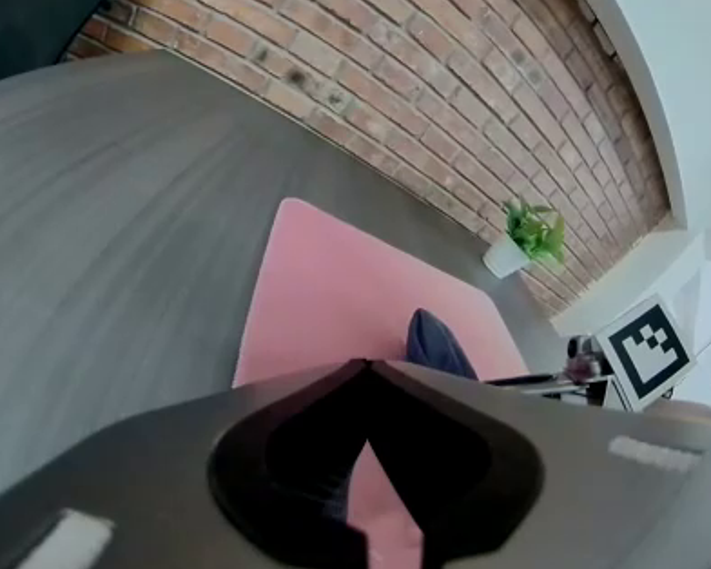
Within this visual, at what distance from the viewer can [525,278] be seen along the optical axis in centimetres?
98.2

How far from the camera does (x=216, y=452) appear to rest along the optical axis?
50 mm

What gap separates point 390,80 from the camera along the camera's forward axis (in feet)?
1.584

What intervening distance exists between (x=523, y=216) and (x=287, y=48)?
667mm

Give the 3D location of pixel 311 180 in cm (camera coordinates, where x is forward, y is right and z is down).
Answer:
(40.0, -7.1, -16.1)

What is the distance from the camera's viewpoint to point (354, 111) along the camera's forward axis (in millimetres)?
530

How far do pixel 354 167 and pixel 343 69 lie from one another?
0.711 ft

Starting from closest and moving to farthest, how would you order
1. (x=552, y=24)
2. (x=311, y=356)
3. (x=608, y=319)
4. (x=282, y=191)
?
(x=311, y=356)
(x=282, y=191)
(x=552, y=24)
(x=608, y=319)

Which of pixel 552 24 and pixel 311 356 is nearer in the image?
pixel 311 356

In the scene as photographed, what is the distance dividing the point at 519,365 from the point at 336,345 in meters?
0.348

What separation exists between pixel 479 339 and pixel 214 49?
0.747 m

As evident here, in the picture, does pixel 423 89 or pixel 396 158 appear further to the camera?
pixel 396 158

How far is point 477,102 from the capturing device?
1.703ft

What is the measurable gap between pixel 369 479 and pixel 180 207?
265mm

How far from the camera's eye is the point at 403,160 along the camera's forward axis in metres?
0.622

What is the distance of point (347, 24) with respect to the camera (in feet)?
1.295

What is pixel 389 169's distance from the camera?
2.089 feet

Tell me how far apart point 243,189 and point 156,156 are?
10.2cm

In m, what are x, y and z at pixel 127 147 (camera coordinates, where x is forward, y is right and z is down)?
(0.208, -0.234, -0.128)

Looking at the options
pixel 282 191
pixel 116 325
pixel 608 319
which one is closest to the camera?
pixel 116 325

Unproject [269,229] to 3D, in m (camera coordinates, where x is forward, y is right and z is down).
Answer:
(0.276, -0.091, -0.056)

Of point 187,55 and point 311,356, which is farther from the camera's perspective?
point 187,55

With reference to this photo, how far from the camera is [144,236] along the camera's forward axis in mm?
180
